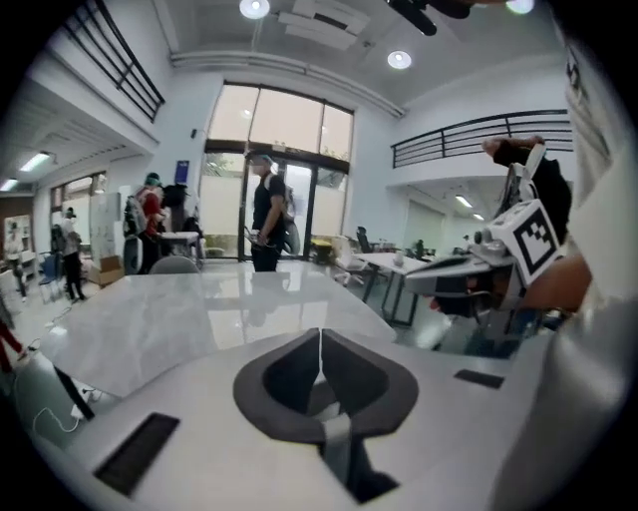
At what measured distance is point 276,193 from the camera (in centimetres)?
130.2

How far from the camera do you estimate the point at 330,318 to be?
0.476 m

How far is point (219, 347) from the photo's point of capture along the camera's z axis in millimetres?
294

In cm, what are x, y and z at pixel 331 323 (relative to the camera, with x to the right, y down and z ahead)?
(4.1, 21.5, 44.9)

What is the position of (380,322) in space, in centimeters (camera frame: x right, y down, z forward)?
(21.0, 22.9, 46.7)

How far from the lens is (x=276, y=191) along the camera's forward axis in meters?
1.302

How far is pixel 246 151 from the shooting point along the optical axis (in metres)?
2.766

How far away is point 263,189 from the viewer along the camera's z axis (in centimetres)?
135.5

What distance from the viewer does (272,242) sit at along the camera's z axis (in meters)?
1.429

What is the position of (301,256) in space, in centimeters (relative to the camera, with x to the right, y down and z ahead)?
(-45.0, 3.3, 394.5)

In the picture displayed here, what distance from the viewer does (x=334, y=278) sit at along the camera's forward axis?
3063mm

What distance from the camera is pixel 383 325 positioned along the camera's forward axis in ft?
1.483
